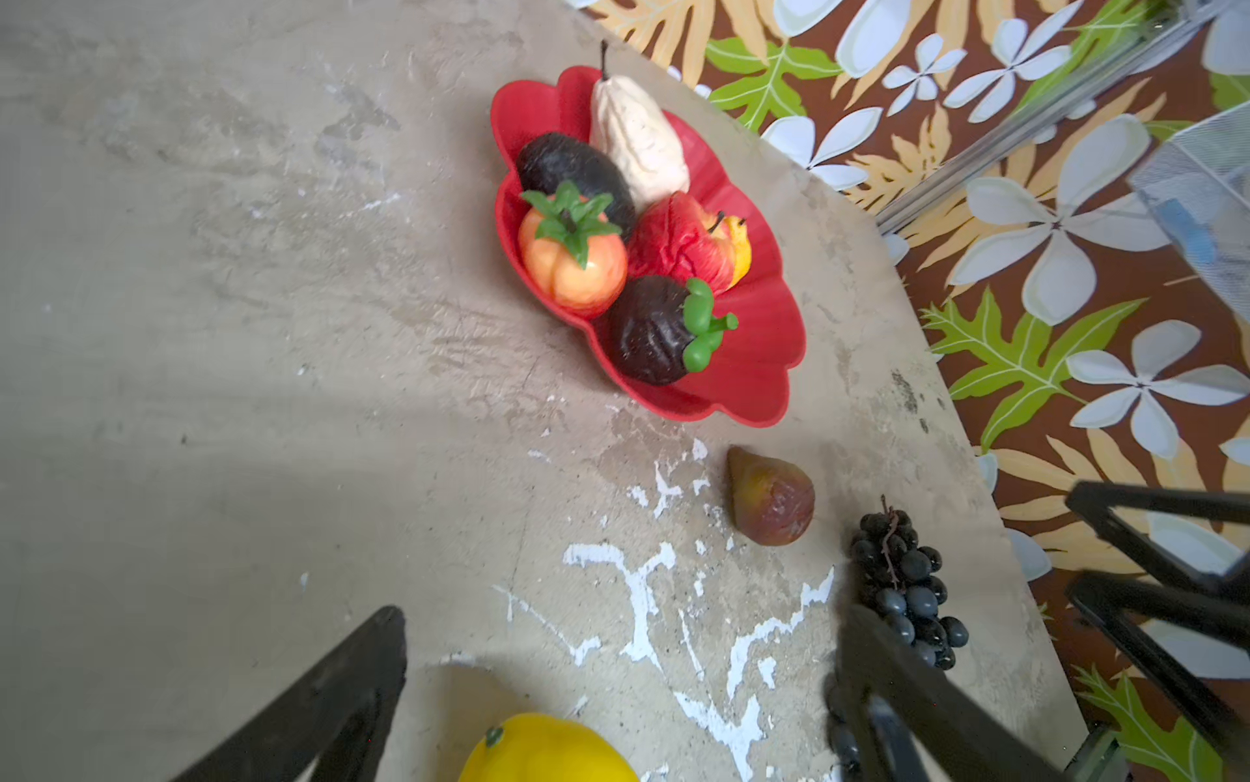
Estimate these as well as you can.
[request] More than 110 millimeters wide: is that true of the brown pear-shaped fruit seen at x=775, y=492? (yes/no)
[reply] No
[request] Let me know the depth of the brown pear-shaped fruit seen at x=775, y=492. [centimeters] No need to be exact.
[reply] The brown pear-shaped fruit seen at x=775, y=492 sits about 26 centimeters away.
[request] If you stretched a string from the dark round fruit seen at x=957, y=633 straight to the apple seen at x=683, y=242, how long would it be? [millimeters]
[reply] Somewhere around 313 millimeters.
